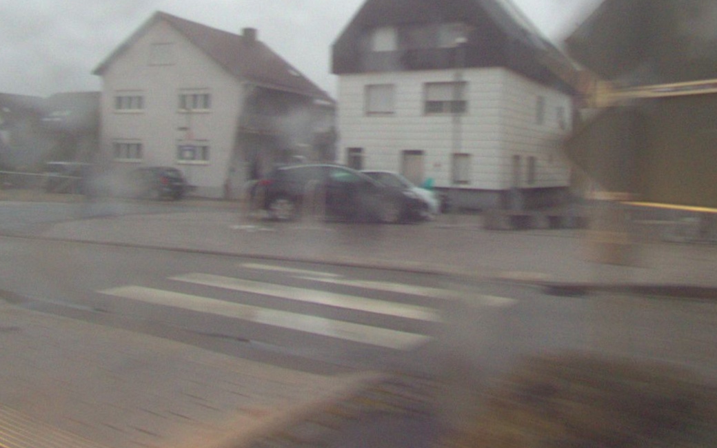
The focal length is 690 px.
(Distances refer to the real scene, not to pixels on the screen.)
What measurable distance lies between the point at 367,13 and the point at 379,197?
18.5m

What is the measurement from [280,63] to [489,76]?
1897cm

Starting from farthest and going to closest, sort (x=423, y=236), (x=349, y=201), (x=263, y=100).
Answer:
(x=263, y=100) → (x=349, y=201) → (x=423, y=236)

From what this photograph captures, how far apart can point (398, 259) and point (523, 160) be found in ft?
80.4

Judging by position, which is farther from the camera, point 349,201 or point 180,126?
point 180,126

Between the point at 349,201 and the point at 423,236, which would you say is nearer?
the point at 423,236

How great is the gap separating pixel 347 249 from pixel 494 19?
70.1 ft

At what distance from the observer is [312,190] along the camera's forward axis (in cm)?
1648

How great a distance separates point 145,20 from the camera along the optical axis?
38.0 metres

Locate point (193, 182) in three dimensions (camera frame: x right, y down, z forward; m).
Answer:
(-9.06, -2.20, 37.54)

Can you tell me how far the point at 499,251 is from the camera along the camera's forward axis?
1103cm

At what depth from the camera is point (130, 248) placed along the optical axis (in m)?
11.2

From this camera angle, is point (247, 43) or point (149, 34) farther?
point (247, 43)

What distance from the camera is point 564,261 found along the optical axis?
9.83m

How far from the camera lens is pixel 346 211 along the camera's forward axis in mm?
16640

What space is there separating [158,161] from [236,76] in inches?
277

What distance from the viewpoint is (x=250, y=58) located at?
135 ft

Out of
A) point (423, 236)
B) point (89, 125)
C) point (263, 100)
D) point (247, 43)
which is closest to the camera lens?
point (423, 236)

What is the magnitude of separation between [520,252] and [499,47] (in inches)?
812

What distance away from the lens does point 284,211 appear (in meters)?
16.5

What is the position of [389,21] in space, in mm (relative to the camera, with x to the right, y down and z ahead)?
(1446, -9427, 32216)

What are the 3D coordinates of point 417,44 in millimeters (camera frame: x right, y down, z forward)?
(2767, -8201, 31703)

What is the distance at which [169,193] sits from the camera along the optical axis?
3347 cm
